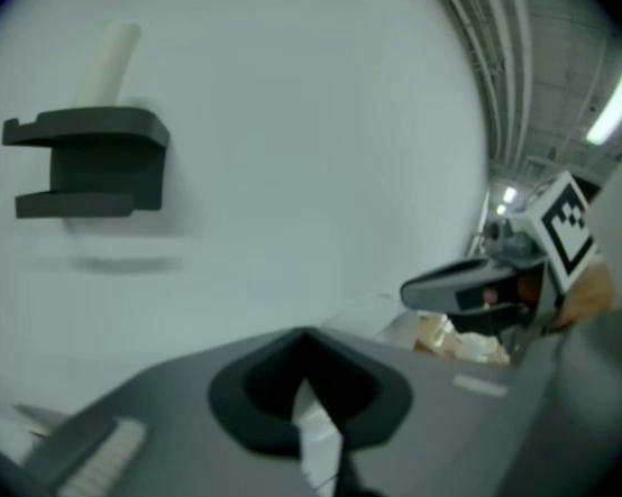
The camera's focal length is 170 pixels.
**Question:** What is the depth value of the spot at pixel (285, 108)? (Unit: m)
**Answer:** I'd estimate 0.21 m.

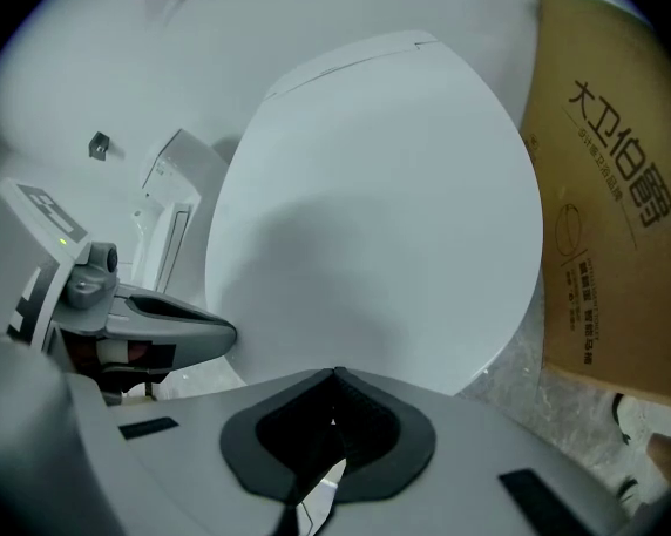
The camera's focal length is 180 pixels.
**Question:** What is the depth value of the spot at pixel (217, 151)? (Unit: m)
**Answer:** I'd estimate 0.76 m.

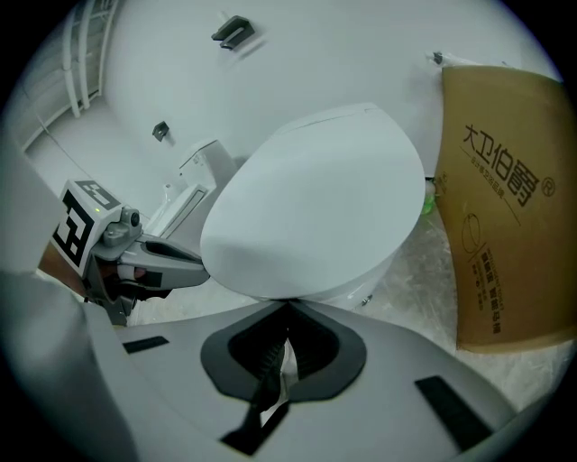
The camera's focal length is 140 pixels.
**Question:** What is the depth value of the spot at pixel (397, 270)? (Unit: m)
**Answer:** I'd estimate 0.44 m.

